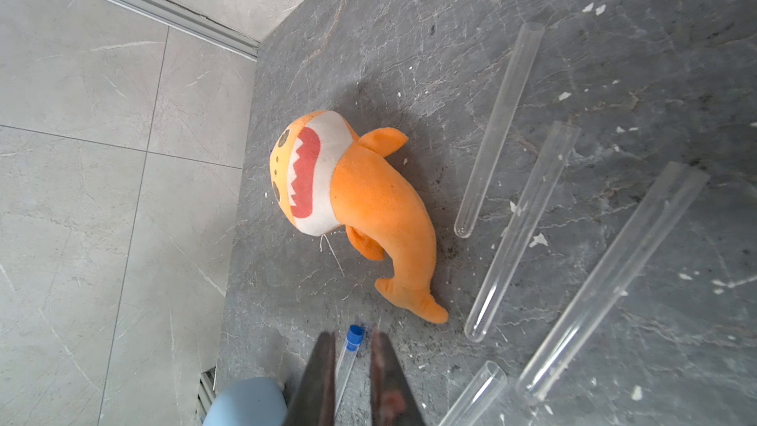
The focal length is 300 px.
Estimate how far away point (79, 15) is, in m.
0.565
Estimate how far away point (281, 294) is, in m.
0.456
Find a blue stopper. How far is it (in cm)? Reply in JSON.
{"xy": [356, 333], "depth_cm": 30.7}
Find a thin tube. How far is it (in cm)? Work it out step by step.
Location: (680, 181)
Edge pixels: (524, 396), (691, 168)
Span in pixels = sqrt((691 - 524)^2 + (396 - 168)^2) = 283 px
True span: about 15.1 cm
Distance = focal length * true span / span in pixels = 300 * 15.1 / 283 = 16.0 cm
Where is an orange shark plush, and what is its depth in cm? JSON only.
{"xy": [335, 181], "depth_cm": 26.1}
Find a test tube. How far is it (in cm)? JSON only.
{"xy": [526, 47], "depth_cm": 21.3}
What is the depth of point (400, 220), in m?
0.237
